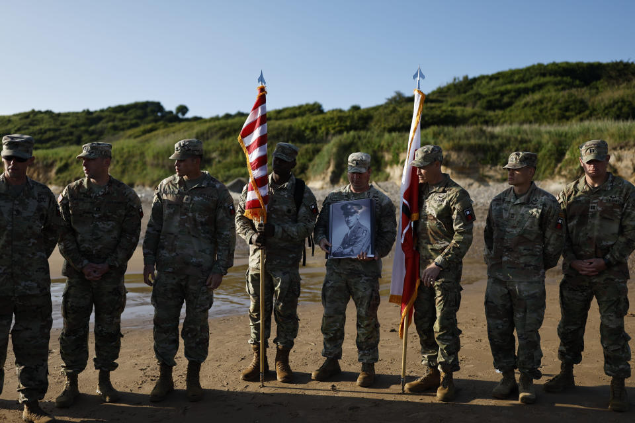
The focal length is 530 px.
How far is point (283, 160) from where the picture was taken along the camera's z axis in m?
5.91

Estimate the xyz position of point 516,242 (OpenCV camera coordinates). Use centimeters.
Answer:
(197, 30, 520)

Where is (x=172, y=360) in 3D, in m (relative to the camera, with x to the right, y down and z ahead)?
(-1.49, 1.53, 5.41)

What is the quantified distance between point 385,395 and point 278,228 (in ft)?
6.91

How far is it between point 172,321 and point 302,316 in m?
4.06

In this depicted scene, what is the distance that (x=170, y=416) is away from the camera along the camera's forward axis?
495 centimetres

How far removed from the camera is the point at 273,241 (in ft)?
19.5

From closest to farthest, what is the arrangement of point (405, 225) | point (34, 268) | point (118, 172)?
point (34, 268) < point (405, 225) < point (118, 172)

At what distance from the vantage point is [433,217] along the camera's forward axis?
218 inches

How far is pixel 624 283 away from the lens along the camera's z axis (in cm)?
518

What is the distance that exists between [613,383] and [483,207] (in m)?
14.1

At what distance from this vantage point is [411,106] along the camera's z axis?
34.4m

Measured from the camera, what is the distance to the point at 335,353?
19.3 ft

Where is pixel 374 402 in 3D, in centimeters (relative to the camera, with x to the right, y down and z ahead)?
(57, 192, 529)

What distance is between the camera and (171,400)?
535 centimetres

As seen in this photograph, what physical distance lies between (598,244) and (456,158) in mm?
17683

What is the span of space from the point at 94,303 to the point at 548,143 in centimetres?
2041

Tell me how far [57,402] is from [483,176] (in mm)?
19524

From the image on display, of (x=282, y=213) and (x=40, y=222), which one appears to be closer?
(x=40, y=222)

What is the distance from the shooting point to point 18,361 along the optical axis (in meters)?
4.78

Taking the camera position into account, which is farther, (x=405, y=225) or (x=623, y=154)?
(x=623, y=154)

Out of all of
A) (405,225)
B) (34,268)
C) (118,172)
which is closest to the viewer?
(34,268)

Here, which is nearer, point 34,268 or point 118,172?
point 34,268
